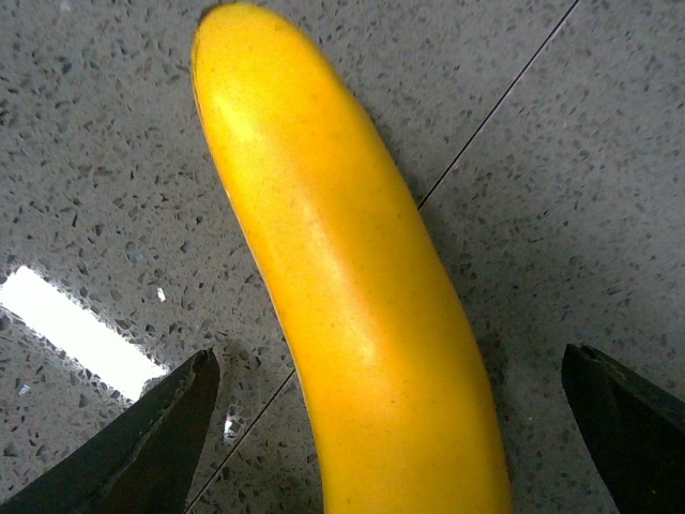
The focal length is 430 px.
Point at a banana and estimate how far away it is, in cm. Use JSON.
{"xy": [391, 372], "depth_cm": 7.5}
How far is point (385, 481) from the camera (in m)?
0.07
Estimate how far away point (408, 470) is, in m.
0.07
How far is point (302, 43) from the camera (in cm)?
8.9
